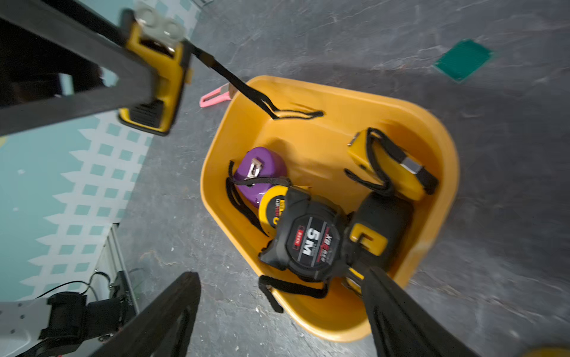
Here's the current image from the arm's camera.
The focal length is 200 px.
### Can you tell me the distance from the gripper's fingers to the yellow-and-black tape measure near <153, 102>?
Approximately 12.2 cm.

